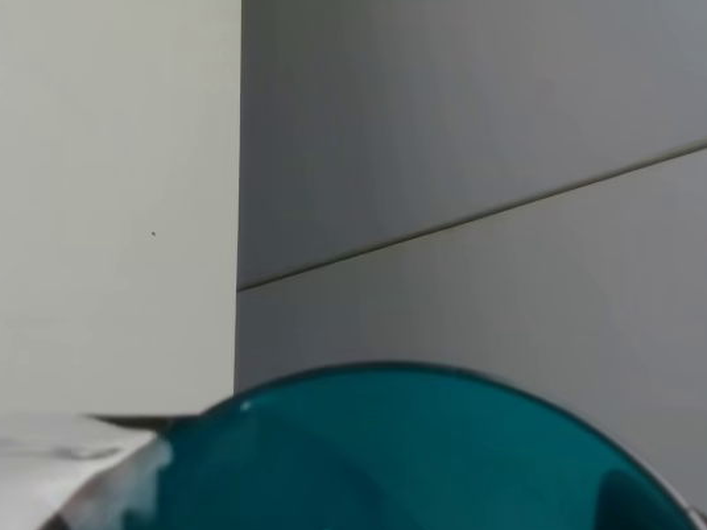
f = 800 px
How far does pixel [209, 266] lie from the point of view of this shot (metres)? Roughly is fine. 0.34m.
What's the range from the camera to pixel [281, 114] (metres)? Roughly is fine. 0.52m.
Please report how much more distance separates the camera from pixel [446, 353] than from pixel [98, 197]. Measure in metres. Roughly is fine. 0.10m.
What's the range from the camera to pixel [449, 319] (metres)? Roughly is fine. 0.42m.
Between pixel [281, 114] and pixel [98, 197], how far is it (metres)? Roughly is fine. 0.23m.
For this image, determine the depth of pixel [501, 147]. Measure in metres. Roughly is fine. 0.42m.
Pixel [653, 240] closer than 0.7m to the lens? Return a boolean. True
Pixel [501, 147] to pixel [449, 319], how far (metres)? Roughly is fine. 0.09m.
